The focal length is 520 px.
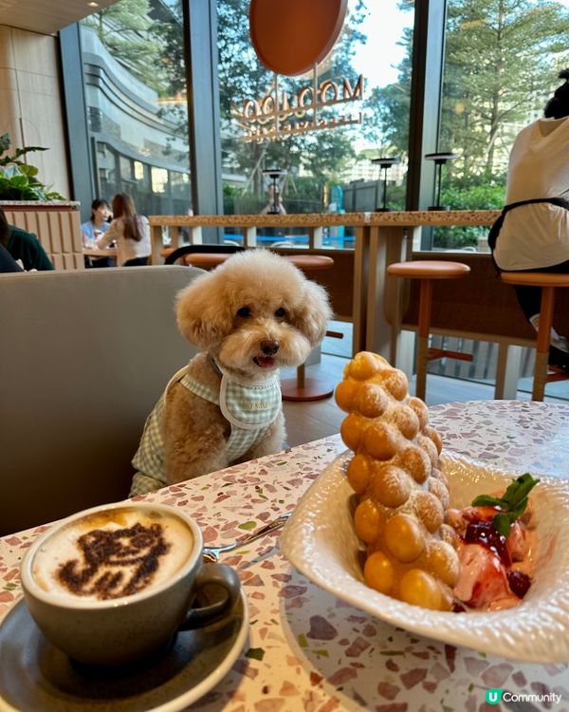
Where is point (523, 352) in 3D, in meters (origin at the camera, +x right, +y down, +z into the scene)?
(1.45, -0.02, 3.13)

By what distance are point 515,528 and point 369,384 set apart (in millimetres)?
185

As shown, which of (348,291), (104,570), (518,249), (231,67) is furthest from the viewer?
(231,67)

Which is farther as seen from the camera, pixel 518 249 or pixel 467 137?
pixel 467 137

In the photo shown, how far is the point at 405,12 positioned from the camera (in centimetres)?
335

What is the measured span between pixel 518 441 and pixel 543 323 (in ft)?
4.85

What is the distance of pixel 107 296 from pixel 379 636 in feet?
3.03

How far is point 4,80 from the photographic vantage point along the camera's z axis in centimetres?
615

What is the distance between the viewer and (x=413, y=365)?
3598 mm

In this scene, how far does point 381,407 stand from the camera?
0.44 meters

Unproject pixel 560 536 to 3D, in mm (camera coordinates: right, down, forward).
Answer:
(229, 150, 427)

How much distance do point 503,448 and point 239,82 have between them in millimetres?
4866

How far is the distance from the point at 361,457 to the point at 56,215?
3.49 meters

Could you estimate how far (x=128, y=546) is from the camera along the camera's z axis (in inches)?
15.2

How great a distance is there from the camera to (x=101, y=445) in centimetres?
116

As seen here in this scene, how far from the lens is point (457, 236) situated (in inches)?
135

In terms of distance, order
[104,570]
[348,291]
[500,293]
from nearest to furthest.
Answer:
[104,570]
[500,293]
[348,291]

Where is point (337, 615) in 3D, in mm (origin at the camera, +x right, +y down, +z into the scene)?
(46, 227, 451)

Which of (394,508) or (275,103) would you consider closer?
(394,508)

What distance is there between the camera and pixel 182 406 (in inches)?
44.9

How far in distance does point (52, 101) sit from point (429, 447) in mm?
7548

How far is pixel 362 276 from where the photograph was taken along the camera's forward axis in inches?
120
